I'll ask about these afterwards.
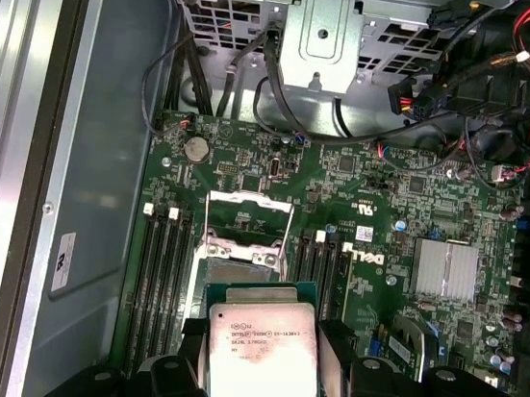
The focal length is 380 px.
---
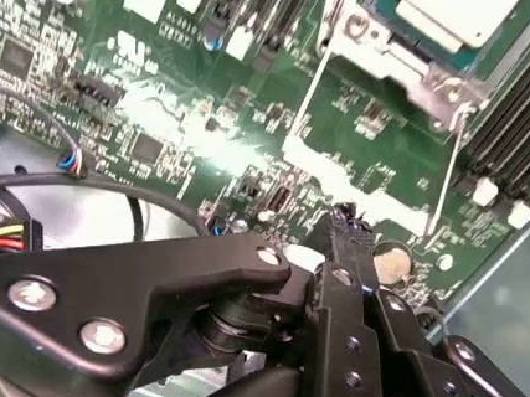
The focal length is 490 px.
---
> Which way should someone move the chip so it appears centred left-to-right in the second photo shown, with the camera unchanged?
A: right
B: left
A: right
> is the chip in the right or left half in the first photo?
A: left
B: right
B: right
